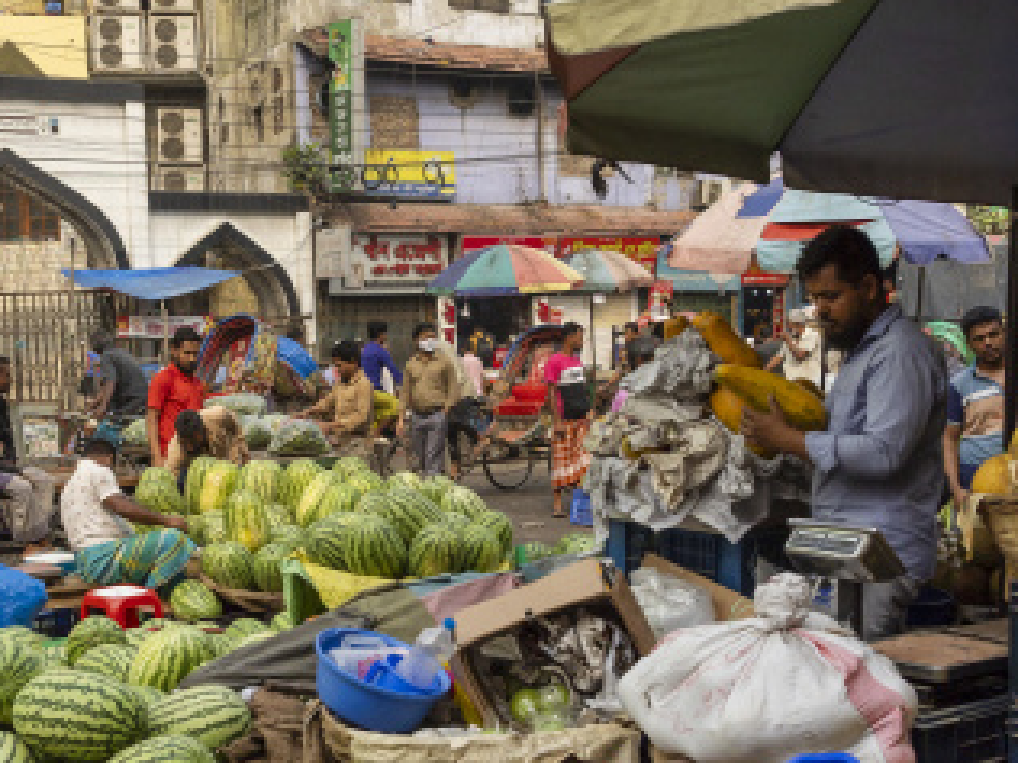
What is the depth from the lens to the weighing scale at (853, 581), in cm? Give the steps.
Edges: (859, 527), (859, 635)
True span across the line of sight ≈ 27.2 cm
Apparent span = 635 − 527 = 108 px
Focal length ≈ 1530 px
Distance from the camera = focal length × true span / apparent span = 1530 × 27.2 / 108 = 385.3 cm
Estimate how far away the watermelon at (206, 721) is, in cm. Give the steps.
Edges: (154, 704), (248, 729)
True span across the line of sight ≈ 29.7 cm
Apparent span = √((248 − 154)² + (729 − 704)²) = 97 px
Distance from the camera = focal length × true span / apparent span = 1530 × 29.7 / 97 = 468.5 cm
